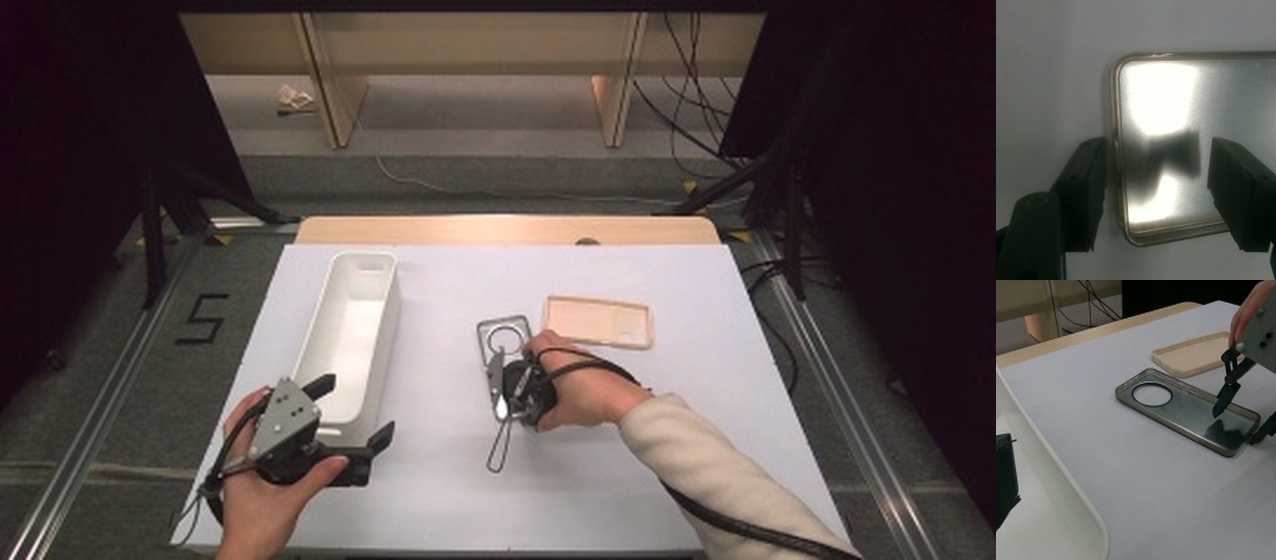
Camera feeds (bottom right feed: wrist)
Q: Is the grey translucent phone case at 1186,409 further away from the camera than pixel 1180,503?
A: Yes
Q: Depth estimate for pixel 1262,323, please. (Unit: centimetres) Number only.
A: 18.6
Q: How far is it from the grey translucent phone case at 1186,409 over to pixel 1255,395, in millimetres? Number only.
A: 100
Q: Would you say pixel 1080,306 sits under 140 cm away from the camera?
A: No
